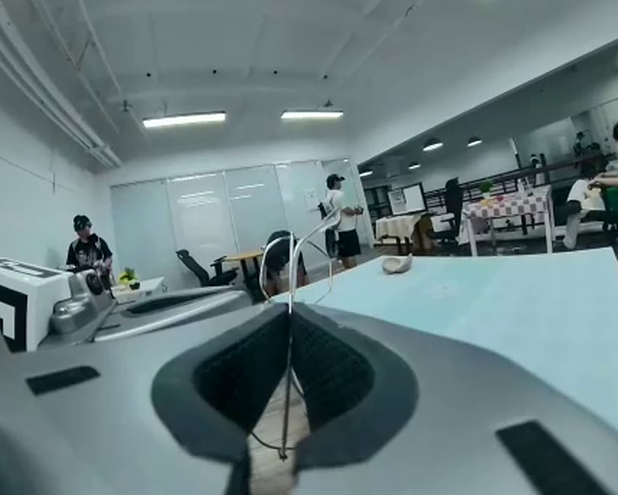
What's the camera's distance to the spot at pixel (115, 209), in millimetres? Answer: Estimated at 2898 millimetres.
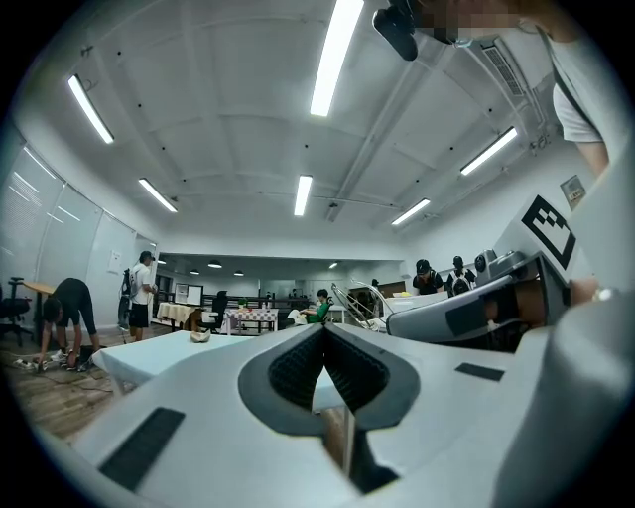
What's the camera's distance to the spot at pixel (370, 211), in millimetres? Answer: Estimated at 4298 millimetres.
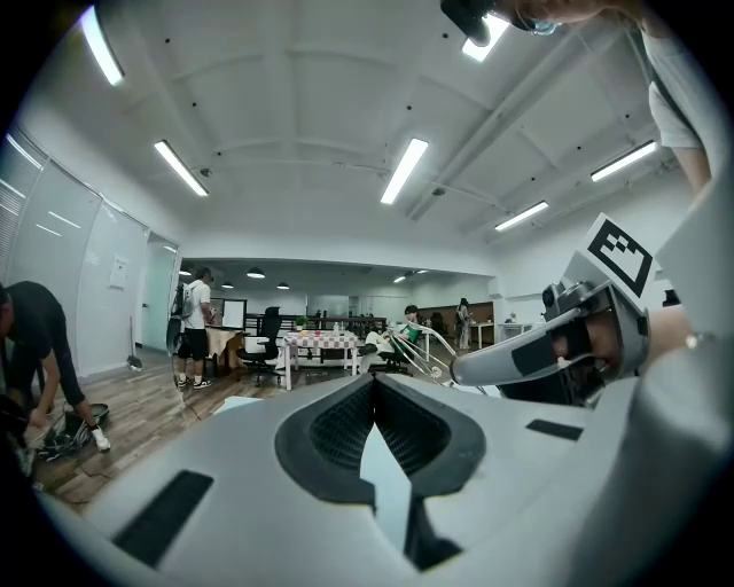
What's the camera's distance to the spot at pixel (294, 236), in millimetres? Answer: Estimated at 3260 millimetres.
